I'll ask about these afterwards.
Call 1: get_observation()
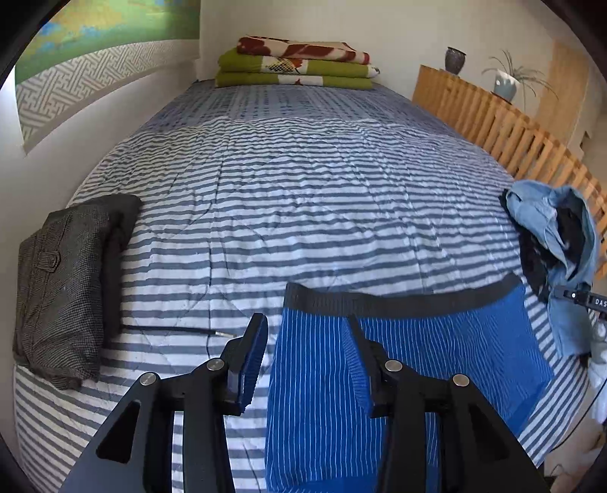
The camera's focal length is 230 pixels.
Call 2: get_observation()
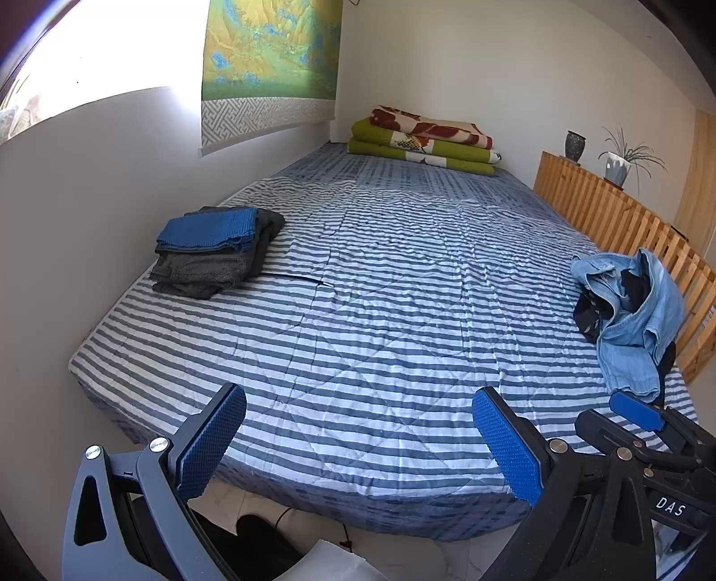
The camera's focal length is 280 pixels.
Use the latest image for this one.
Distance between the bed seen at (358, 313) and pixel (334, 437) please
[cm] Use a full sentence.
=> The bed seen at (358, 313) and pixel (334, 437) sit about 21.1 cm from each other.
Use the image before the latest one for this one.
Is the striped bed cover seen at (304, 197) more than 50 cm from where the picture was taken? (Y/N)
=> N
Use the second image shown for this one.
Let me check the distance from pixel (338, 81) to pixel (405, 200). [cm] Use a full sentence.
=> Between pixel (338, 81) and pixel (405, 200), the distance is 145.6 cm.
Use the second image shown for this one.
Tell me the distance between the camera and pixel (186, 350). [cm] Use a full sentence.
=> Relative to the camera, pixel (186, 350) sits at a depth of 35.6 cm.
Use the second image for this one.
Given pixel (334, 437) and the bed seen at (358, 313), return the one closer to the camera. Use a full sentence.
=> Weighing pixel (334, 437) against the bed seen at (358, 313) for camera distance, the nearer is pixel (334, 437).
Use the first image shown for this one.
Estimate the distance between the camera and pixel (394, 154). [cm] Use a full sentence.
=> The image puts pixel (394, 154) at a depth of 49.0 cm.
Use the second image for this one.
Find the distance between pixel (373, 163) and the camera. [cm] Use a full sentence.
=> Relative to the camera, pixel (373, 163) sits at a depth of 131.4 cm.
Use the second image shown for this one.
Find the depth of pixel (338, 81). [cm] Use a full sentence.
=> Pixel (338, 81) is at a depth of 149.0 cm.
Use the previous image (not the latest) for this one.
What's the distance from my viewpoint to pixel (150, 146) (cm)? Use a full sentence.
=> The camera is separated from pixel (150, 146) by 48.0 cm.
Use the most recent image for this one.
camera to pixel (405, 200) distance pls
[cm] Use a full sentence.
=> Pixel (405, 200) sits 83.4 cm from the camera.
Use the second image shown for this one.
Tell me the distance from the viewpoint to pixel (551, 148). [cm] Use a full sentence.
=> The camera is separated from pixel (551, 148) by 149.3 cm.
